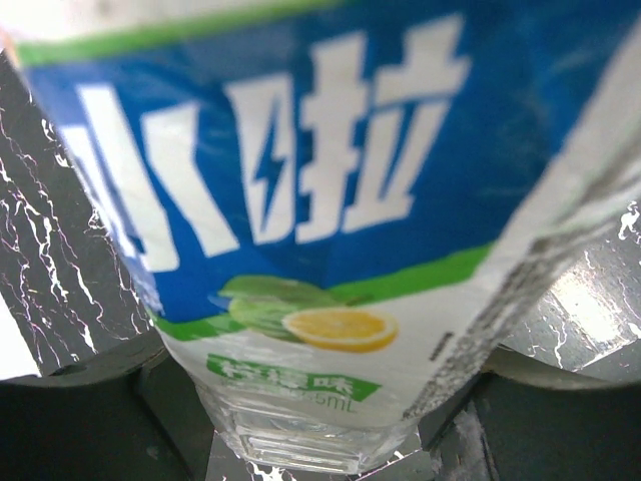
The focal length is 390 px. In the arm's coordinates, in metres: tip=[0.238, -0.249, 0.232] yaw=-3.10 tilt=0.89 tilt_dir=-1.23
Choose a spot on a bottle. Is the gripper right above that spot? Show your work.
Bottle: pixel (339, 189)
Spot straight below the gripper: (401, 260)
Offset right in the image: about 0.037 m (measured in the arm's xy plane; from this camera angle, the point appears left of the landing spot)
Offset up in the image: about 0.029 m
Image right, in the arm's axes = (cos(yaw), sin(yaw)) = (cos(-3.10), sin(-3.10)) = (-0.999, -0.042)
Image up, in the arm's axes = (-sin(yaw), cos(yaw)) = (0.042, -0.999)
Move = offset right * image right + offset up * image up = 0.037 * (-0.999, -0.042) + 0.029 * (0.042, -0.999) = (-0.036, -0.031) m
Goal = tip + move = (0.238, -0.249) + (-0.036, -0.031) = (0.202, -0.280) m
Length of the move = sqrt((-0.036)^2 + (-0.031)^2) = 0.048 m
Lined up (within 0.02 m)? 0.048 >= 0.02, so no
